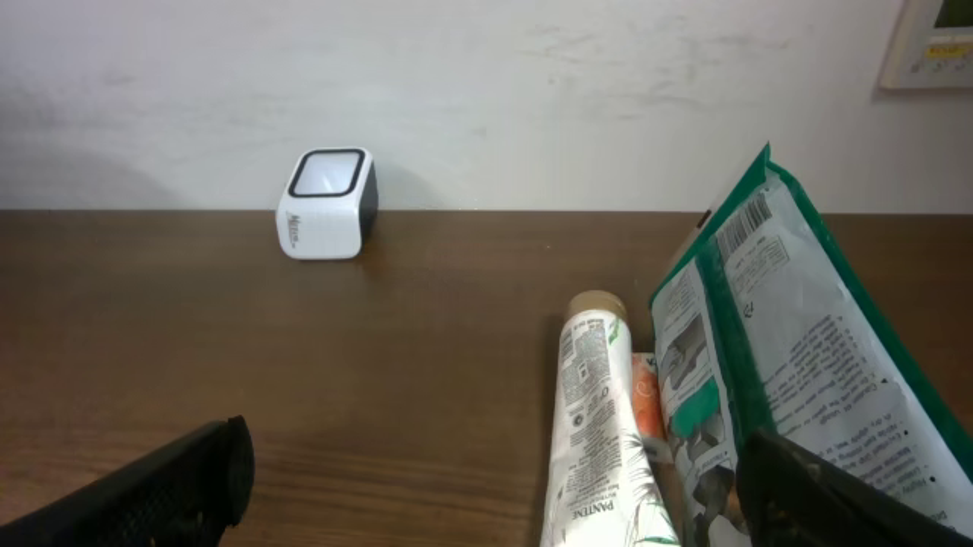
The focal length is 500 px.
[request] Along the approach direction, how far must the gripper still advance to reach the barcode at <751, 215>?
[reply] 19.0 cm
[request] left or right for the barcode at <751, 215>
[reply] right
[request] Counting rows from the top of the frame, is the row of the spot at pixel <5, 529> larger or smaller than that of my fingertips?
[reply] larger
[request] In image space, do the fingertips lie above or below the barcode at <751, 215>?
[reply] below
